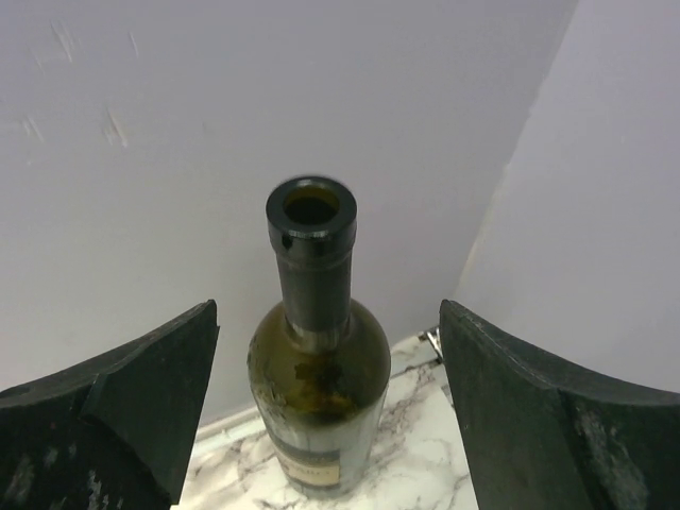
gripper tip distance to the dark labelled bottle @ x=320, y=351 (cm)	3.9
